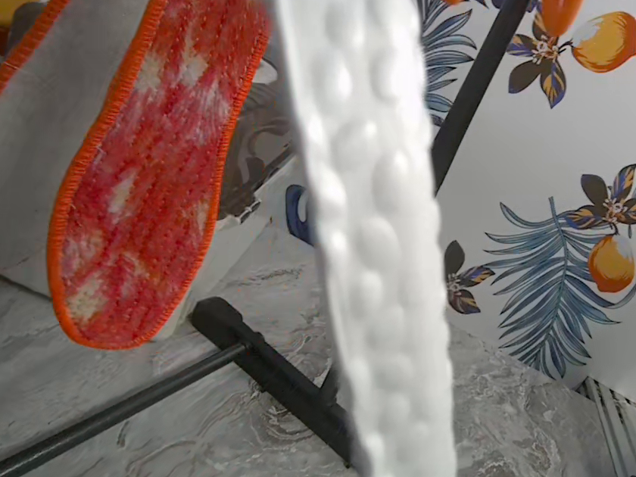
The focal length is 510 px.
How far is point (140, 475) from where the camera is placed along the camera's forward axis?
1.273 feet

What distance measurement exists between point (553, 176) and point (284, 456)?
51.6 cm

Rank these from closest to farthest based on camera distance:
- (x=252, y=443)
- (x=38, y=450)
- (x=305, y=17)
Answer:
1. (x=305, y=17)
2. (x=38, y=450)
3. (x=252, y=443)

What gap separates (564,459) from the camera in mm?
567

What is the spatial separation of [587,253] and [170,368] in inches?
22.89

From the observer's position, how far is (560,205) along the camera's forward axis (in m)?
0.70

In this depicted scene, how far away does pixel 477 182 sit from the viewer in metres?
0.73

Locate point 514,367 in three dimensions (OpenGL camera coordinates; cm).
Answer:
(29.1, -17.9, -70.3)

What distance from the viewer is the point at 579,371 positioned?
759mm

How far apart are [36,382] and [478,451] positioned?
40.4 centimetres

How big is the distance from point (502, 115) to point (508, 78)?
48mm

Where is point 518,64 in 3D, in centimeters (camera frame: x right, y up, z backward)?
(27.8, 22.7, -66.9)

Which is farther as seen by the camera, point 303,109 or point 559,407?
point 559,407

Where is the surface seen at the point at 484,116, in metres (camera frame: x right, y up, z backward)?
(0.241, 0.165, -0.704)

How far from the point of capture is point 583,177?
0.68 m

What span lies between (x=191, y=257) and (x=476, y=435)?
37.8cm

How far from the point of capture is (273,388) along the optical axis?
49.1cm

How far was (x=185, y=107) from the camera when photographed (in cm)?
31.3

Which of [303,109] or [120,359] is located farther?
[120,359]

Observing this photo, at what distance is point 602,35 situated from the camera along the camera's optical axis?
0.62 m

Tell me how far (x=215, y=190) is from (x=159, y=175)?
1.33 inches

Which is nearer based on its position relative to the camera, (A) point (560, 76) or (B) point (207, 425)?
(B) point (207, 425)

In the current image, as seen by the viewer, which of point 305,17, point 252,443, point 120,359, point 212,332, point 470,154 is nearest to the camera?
point 305,17
